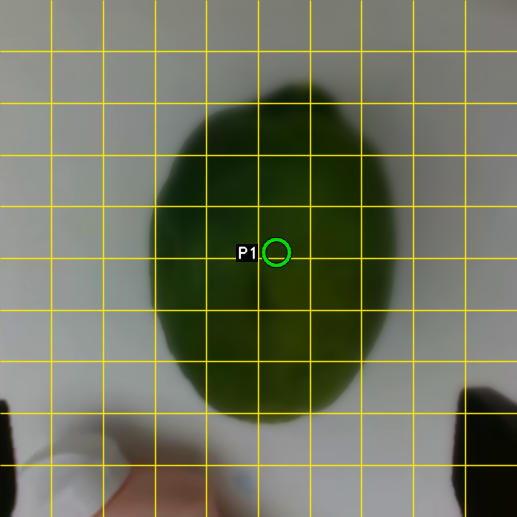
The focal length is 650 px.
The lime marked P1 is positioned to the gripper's right.
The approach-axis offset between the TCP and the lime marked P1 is 5.0 cm.
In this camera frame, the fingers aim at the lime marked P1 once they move up.
